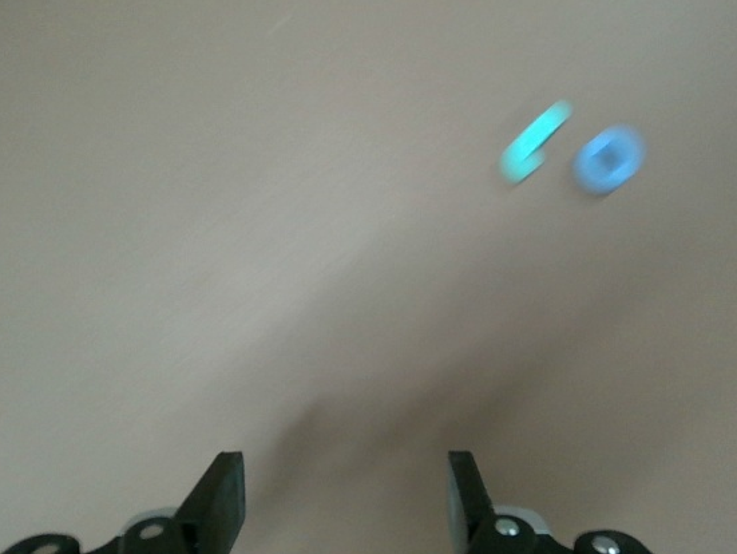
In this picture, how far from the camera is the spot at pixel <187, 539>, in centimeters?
11.7 cm

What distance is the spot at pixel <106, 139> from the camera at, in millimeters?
225 mm

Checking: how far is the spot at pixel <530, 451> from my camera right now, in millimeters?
230 mm

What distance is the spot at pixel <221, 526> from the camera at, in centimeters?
13.7 cm

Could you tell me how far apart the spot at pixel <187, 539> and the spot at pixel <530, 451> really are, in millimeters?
161 mm

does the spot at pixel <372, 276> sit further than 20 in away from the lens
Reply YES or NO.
NO

